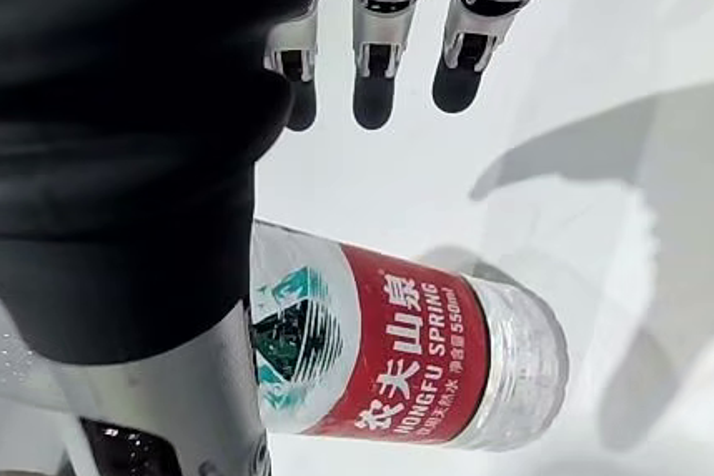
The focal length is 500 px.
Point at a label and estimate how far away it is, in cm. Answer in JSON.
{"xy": [418, 376], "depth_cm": 14.3}
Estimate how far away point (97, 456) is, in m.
0.064
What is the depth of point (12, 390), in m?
0.103
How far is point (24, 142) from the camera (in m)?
0.046
